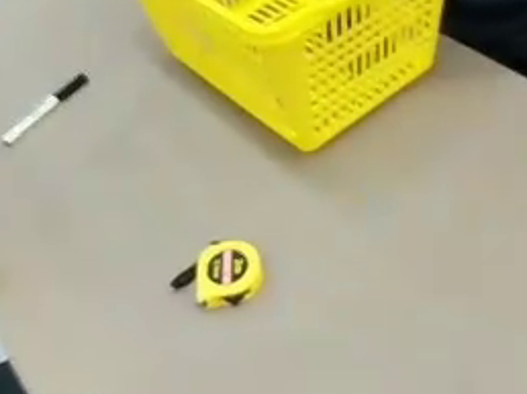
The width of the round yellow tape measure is 7.0 cm.
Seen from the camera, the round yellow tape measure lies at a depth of 65.3 cm.
